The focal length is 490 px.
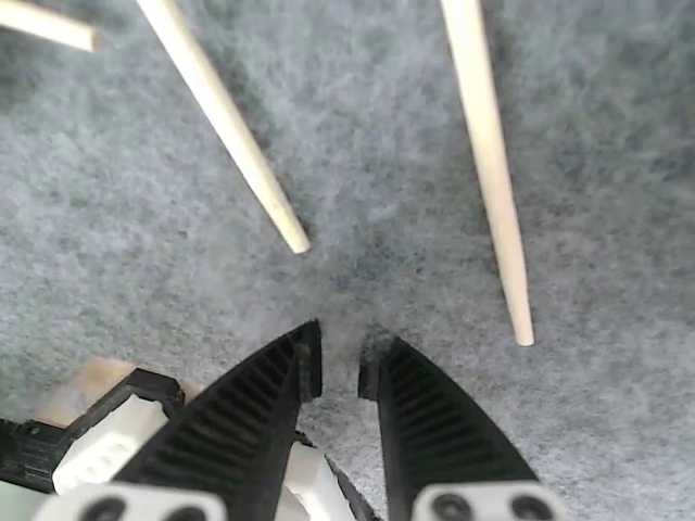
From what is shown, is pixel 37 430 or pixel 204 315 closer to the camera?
pixel 204 315

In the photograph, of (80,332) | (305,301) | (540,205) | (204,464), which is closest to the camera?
(204,464)

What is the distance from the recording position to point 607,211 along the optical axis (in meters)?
0.104

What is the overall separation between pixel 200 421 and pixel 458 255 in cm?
6.6

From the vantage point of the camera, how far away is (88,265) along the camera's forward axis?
0.136m

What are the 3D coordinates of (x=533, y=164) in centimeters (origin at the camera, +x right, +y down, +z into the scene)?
(3.6, -2.0, 10.0)

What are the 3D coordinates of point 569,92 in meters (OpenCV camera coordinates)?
(0.039, -0.031, 0.091)

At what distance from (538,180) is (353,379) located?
7.7 centimetres

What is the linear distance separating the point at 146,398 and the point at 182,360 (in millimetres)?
24

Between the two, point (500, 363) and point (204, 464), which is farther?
point (500, 363)

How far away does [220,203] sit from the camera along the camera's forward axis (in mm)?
117

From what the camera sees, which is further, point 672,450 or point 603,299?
point 672,450

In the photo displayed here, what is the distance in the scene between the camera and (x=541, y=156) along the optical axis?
9.9 cm

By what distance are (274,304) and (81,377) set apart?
84 mm

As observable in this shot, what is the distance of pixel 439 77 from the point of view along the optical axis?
9.2cm

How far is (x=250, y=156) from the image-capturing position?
104 millimetres

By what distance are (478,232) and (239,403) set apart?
0.063m

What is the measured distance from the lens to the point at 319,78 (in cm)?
9.6

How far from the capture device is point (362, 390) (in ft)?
0.437

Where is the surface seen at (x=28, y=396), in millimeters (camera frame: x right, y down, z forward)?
(-120, 49, 178)

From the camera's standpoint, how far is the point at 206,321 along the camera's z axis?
0.142 m

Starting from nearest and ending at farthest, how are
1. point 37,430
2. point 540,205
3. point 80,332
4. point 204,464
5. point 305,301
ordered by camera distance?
point 204,464 → point 540,205 → point 305,301 → point 80,332 → point 37,430

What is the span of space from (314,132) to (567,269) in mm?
65
